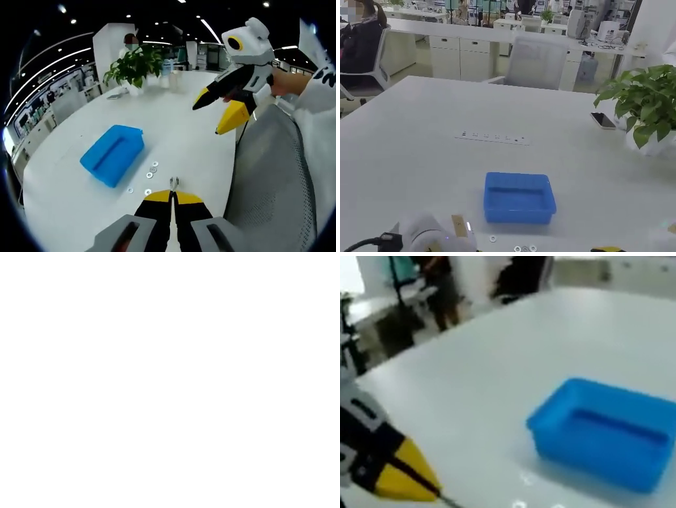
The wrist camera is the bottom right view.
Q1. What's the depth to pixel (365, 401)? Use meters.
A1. Around 0.203 m.

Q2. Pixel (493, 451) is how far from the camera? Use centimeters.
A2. It's about 37.0 cm away.

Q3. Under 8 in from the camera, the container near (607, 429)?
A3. No.

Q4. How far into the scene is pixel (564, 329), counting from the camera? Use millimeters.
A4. Somewhere near 731 mm.

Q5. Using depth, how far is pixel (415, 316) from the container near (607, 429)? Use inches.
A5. I'd say 90.0 in.

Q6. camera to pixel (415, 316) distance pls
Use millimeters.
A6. Maybe 2327 mm.

